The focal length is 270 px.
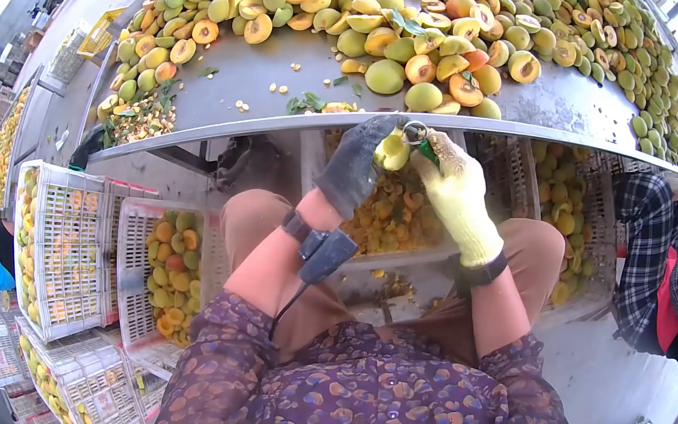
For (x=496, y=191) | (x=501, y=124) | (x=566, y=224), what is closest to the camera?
(x=501, y=124)

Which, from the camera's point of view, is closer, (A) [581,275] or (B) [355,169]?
(B) [355,169]

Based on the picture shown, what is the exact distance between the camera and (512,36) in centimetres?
38.2

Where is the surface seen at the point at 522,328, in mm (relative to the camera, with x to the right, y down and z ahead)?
(260, 163, 285)

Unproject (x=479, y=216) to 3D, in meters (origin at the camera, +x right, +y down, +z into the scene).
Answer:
(0.175, 0.006, 0.300)

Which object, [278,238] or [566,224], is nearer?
[278,238]

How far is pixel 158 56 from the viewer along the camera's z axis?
18.09 inches

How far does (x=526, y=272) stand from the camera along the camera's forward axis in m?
0.313

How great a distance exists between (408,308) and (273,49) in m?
0.799

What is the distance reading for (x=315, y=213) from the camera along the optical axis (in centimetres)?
30.7

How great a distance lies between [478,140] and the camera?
814 millimetres

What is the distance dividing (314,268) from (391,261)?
30.1cm

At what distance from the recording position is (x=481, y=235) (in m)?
0.292

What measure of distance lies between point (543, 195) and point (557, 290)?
0.925ft

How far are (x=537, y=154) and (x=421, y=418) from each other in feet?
2.531

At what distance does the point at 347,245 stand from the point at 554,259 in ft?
1.036

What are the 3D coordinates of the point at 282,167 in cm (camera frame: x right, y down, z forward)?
(-17.4, -13.7, 80.1)

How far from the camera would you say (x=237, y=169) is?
72.2 centimetres

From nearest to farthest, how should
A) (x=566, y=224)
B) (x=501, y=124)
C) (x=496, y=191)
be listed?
(x=501, y=124)
(x=566, y=224)
(x=496, y=191)

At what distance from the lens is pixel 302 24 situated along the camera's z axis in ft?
1.439

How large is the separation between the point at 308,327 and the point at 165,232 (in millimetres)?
610

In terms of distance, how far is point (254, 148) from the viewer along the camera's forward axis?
72.8 centimetres

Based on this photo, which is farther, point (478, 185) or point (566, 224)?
point (566, 224)
